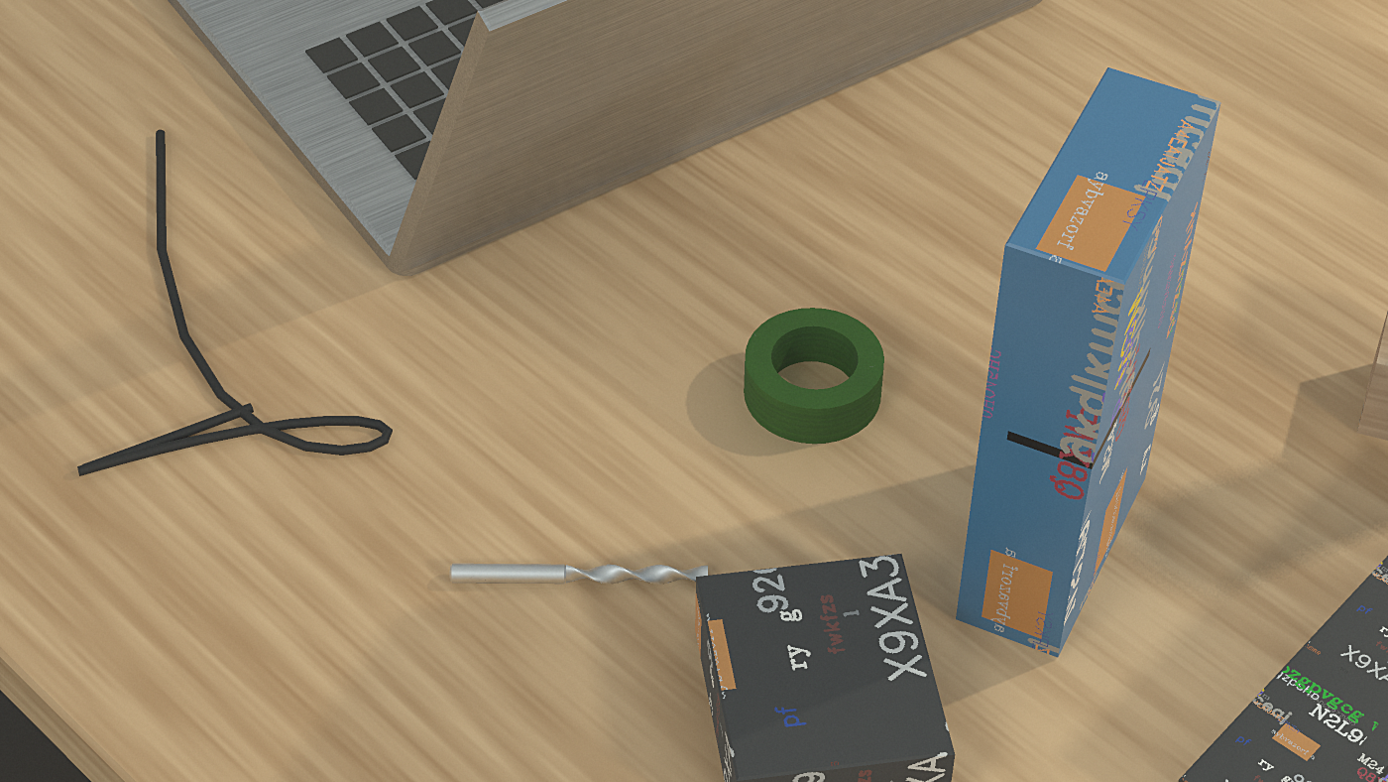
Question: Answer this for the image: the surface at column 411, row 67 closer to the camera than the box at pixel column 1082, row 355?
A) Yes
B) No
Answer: B)

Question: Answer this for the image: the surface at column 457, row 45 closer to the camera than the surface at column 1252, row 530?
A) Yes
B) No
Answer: B)

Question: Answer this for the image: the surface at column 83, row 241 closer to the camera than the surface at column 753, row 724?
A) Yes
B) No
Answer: B)

